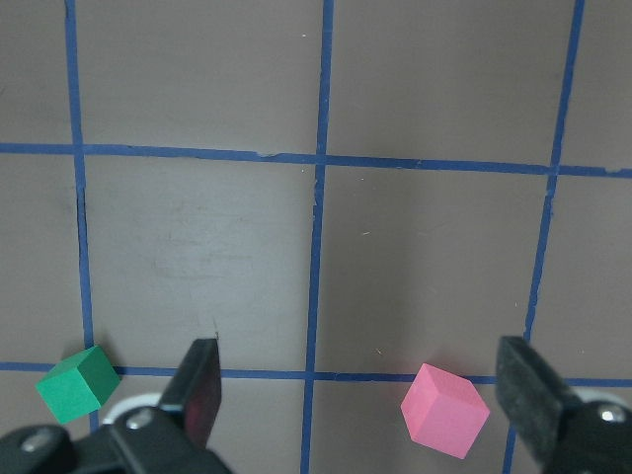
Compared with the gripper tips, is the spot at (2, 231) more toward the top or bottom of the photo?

top

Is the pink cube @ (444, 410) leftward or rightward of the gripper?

right

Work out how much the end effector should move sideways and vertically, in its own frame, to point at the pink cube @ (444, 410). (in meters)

0.101 to the right, 0.191 down

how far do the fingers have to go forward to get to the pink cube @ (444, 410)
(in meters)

0.263

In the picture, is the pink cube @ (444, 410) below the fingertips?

yes

